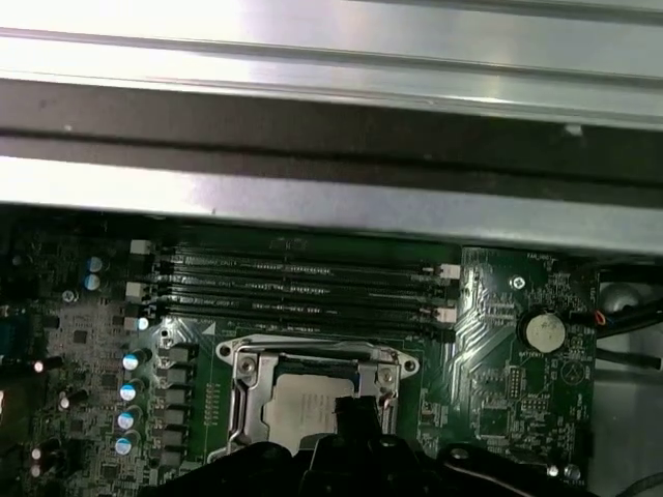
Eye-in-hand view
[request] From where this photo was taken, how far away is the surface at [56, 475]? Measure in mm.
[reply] 201
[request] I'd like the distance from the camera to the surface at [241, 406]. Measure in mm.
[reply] 206
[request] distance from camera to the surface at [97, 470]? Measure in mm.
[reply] 209
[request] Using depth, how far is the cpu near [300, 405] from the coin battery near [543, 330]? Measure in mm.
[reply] 128
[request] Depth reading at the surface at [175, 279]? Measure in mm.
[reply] 209
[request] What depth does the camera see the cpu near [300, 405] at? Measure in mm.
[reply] 203
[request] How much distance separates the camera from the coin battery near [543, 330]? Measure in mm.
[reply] 207
